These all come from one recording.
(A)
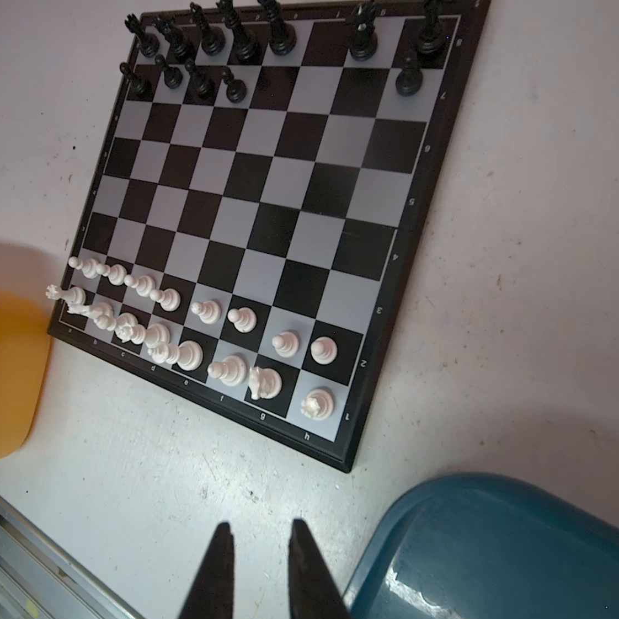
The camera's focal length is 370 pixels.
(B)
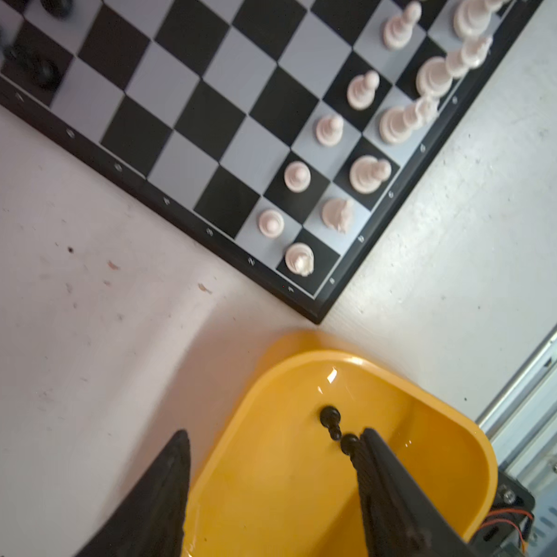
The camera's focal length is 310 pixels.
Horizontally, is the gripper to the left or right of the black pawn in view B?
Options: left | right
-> right
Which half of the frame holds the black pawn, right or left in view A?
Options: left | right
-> left
